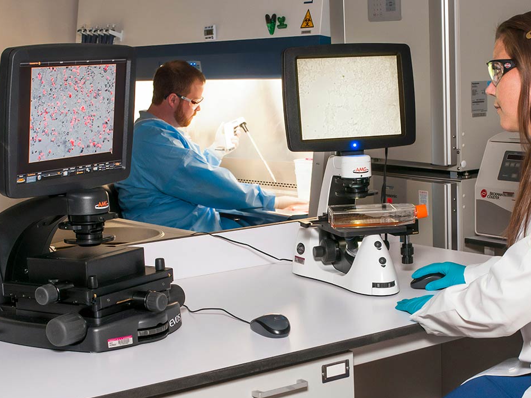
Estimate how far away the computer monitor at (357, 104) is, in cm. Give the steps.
Edges: (282, 97), (415, 97)
Real size: about 36.6 cm
Size in pixels = 415 - 282 = 133 px
Focal length: about 730 px
Distance from the camera = focal length * real size / size in pixels = 730 * 36.6 / 133 = 200.9 cm
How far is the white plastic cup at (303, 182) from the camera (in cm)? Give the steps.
Edges: (303, 158), (305, 200)
Real size: about 18.0 cm
Size in pixels = sqrt((305 - 303)^2 + (200 - 158)^2) = 42 px
Distance from the camera = focal length * real size / size in pixels = 730 * 18.0 / 42 = 312.9 cm
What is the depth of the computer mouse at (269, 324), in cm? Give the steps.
Edges: (249, 326), (290, 326)
Real size: about 8.7 cm
Size in pixels = 290 - 249 = 41 px
Distance from the camera = focal length * real size / size in pixels = 730 * 8.7 / 41 = 154.9 cm
